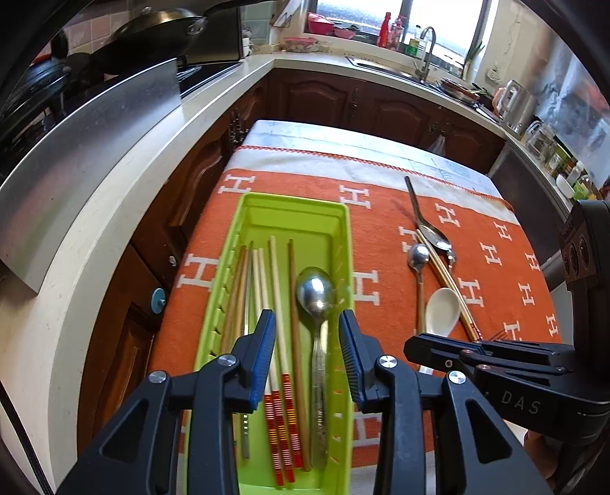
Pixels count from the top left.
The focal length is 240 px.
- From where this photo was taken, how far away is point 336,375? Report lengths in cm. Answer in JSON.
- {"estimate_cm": 17.9}
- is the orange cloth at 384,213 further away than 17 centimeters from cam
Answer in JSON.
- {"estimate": true}
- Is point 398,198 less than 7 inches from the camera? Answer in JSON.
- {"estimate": false}
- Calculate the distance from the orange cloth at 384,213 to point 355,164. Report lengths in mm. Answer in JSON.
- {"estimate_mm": 122}
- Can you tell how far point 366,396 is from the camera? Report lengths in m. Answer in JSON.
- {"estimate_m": 0.065}
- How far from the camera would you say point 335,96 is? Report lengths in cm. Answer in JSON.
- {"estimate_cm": 73.1}
